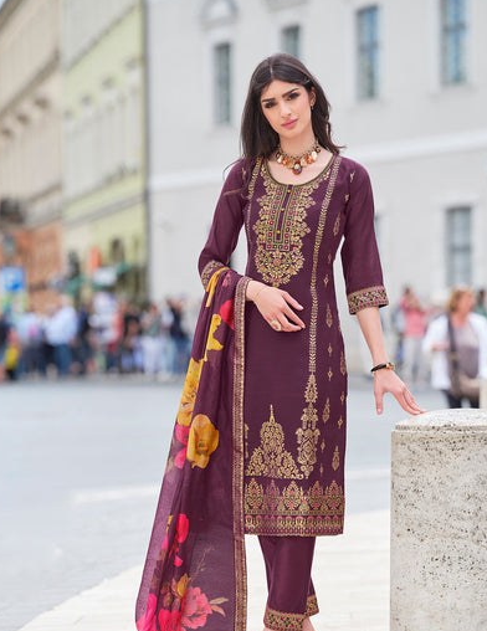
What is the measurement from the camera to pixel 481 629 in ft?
14.9

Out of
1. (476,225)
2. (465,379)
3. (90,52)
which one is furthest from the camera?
(90,52)

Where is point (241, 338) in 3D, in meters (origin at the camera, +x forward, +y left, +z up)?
(4.75, 0.01, -0.07)

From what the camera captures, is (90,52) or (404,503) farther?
(90,52)

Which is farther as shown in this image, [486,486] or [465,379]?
[465,379]

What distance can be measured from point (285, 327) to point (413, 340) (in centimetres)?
2030

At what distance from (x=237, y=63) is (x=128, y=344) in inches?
261

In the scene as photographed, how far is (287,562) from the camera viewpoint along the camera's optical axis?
4.75 metres

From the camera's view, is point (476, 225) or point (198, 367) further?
point (476, 225)

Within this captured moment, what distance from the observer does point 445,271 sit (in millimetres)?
28369

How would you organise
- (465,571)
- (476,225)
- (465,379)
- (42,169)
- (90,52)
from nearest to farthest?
(465,571) < (465,379) < (476,225) < (90,52) < (42,169)

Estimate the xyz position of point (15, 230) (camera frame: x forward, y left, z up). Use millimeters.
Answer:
(56653, 8326, 3107)

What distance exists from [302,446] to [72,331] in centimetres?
2781

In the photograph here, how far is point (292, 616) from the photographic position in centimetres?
480

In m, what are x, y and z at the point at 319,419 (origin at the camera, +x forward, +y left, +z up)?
(4.71, -0.23, -0.32)

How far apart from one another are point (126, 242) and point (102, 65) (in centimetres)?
563

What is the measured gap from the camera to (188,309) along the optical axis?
3220cm

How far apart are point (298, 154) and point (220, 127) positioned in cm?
2951

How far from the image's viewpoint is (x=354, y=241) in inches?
189

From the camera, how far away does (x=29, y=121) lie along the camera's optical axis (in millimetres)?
54306

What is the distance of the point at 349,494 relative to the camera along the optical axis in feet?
33.5

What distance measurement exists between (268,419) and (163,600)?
68 centimetres

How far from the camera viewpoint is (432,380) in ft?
39.8
